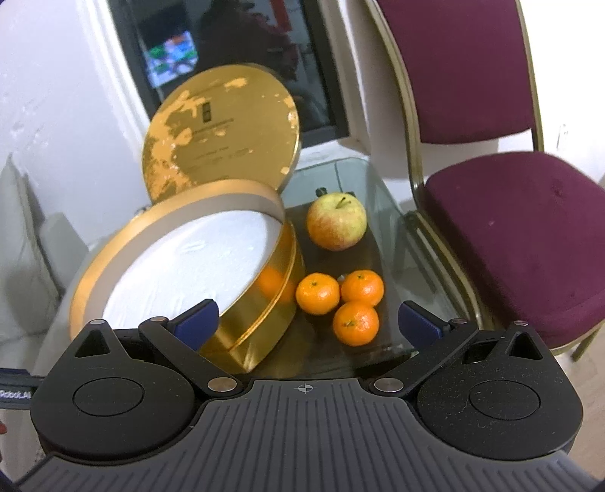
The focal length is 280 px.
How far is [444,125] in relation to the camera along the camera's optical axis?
0.472m

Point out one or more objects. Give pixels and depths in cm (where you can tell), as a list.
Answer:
- chair (503,212): 34.5 cm
- glass table (382,212)
- floor (590,428)
- dark window (235,49)

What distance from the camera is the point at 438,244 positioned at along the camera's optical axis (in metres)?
0.359

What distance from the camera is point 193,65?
53.8 centimetres

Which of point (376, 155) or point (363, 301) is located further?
point (376, 155)

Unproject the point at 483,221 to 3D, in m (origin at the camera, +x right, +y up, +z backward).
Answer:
(0.244, 0.033, -0.343)

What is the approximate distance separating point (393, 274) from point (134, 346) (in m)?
0.313

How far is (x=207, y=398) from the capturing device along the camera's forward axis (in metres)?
0.056

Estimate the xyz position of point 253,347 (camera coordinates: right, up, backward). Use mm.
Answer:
(-56, -104, -272)

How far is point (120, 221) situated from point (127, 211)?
1.71 inches

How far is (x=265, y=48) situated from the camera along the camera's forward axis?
21.42 inches

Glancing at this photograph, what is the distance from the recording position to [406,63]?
0.419 meters

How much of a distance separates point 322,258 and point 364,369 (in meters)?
0.175

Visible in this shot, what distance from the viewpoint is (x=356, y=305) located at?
27.9cm

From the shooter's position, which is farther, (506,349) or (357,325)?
(357,325)

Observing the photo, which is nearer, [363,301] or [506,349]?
[506,349]

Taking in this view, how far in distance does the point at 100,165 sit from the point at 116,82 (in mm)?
192

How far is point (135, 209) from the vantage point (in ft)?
1.917
